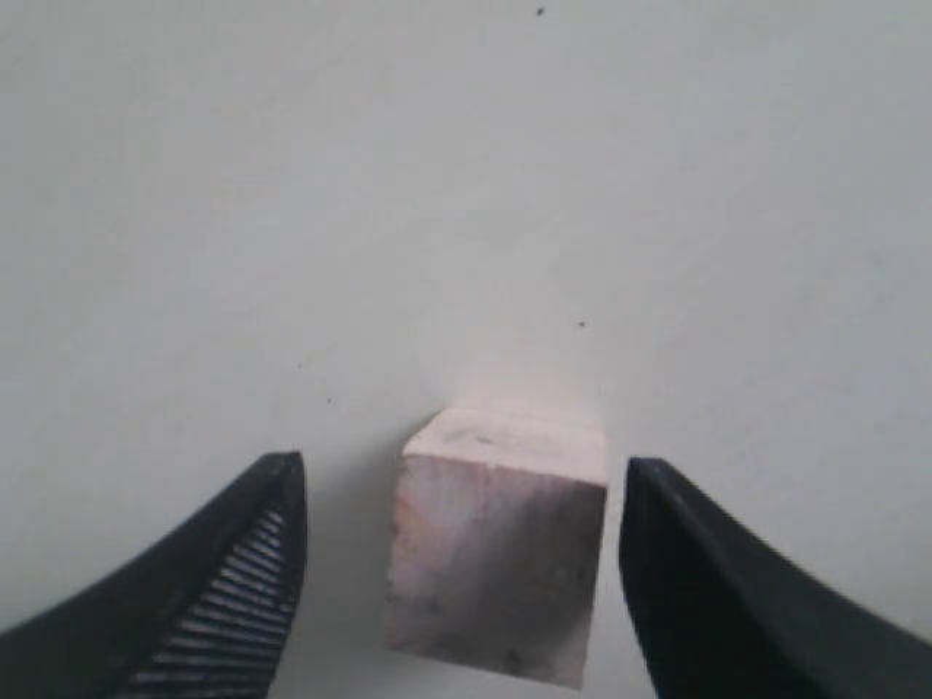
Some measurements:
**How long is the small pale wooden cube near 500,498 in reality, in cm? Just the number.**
5.1

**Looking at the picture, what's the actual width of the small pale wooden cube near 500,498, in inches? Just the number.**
1.4

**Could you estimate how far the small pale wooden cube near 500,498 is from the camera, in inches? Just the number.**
4.8

